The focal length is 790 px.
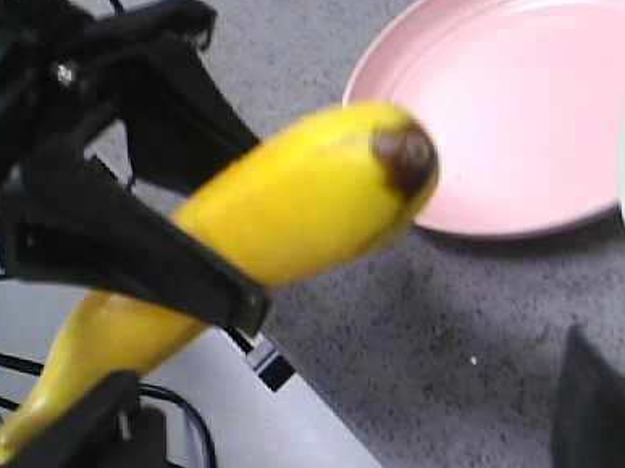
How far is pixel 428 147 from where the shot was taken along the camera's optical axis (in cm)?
17.1

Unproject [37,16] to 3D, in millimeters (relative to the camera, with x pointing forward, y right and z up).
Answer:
(237, -81, 64)

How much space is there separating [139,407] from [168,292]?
14.1cm

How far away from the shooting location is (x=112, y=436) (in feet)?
0.32

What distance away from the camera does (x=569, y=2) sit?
43.6cm

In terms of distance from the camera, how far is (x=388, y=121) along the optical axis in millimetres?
173

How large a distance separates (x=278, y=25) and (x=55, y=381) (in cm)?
35.2

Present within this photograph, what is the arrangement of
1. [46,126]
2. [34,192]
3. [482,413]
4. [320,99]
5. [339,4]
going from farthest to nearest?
[339,4] → [320,99] → [482,413] → [46,126] → [34,192]

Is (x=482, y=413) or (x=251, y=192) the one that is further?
(x=482, y=413)

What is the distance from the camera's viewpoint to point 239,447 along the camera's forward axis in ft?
4.61

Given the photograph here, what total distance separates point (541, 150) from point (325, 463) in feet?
3.36

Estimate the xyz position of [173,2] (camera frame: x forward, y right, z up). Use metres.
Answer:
(0.303, -0.053, 0.088)

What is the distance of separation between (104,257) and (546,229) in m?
0.19

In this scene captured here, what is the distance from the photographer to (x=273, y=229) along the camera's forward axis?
20.8 cm

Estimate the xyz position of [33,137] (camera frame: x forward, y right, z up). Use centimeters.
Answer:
(24.8, -8.6, 3.0)

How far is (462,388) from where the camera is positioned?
33.6cm

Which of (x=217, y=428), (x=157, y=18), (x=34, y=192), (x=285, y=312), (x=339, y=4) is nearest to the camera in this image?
(x=34, y=192)

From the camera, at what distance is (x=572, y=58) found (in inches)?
16.42

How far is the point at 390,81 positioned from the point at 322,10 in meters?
0.12

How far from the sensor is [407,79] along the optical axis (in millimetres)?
454

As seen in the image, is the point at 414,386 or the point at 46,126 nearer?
the point at 46,126

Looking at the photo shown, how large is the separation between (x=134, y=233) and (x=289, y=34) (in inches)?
13.72

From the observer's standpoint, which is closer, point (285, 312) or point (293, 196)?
point (293, 196)
